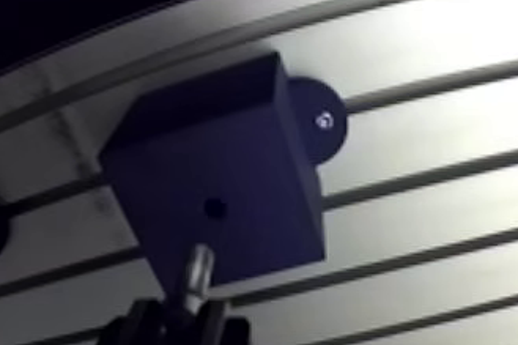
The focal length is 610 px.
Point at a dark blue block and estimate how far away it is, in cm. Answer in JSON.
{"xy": [205, 161], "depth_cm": 23.1}
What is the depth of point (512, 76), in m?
0.279
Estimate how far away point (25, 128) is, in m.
0.294
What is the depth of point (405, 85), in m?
0.288
